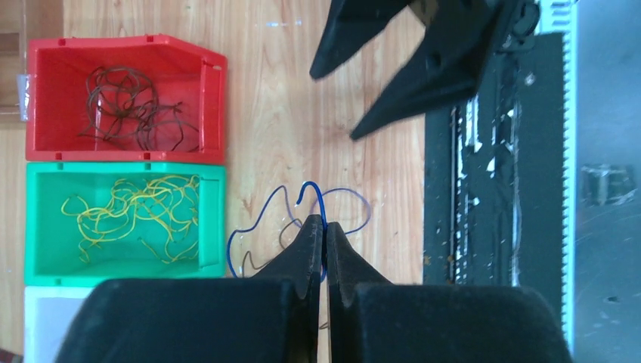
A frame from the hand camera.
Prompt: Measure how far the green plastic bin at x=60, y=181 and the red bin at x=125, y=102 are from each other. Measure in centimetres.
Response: 11.2 cm

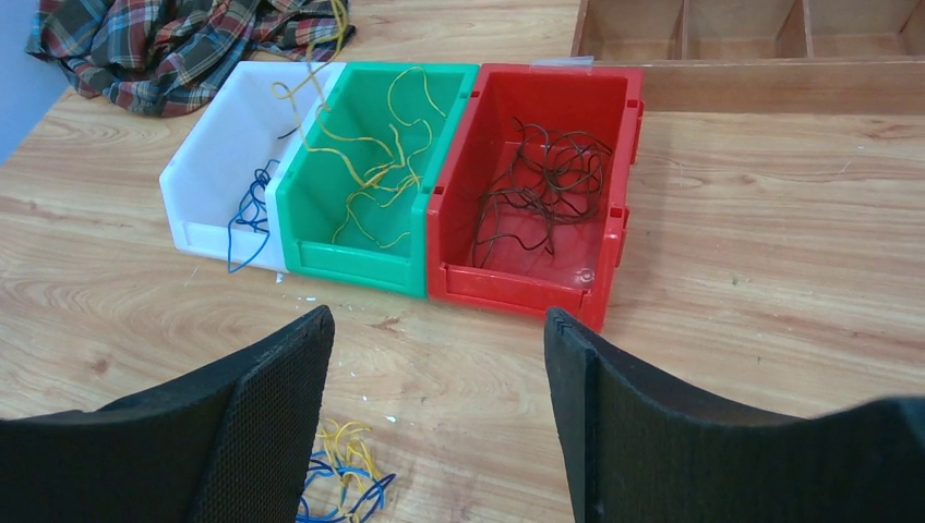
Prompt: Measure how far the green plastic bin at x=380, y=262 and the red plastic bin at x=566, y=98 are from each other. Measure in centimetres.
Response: 18.6 cm

